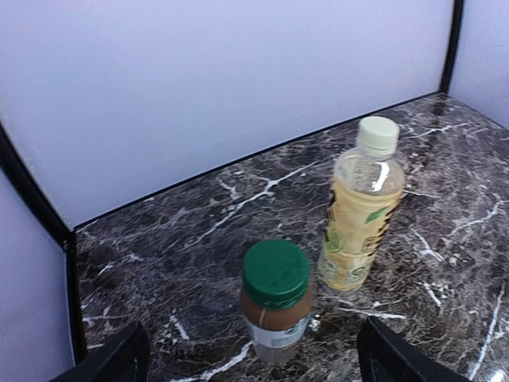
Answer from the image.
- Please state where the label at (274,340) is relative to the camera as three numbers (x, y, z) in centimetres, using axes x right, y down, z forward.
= [2.0, 10.9, 18.0]
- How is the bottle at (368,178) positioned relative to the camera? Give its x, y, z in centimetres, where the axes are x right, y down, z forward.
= [9.0, -1.0, 19.1]
